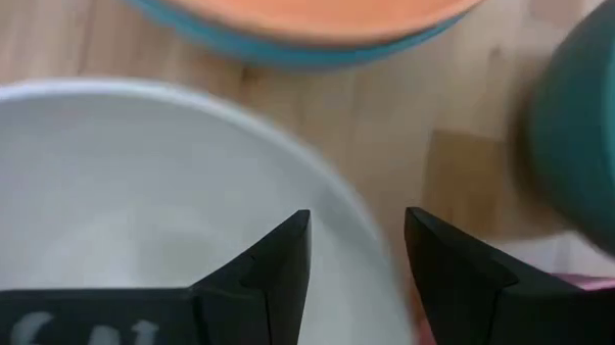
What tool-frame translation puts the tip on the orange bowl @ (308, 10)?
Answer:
1.9 cm to the left / 7.1 cm up / 7.9 cm forward.
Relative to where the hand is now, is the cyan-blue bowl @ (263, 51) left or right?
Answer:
Left.
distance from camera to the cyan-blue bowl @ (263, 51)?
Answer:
Approx. 8.4 cm.
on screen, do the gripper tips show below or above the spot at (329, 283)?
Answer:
Above.
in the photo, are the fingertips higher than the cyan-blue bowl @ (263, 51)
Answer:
No.
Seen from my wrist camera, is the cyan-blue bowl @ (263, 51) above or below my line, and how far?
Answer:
5.4 cm up.
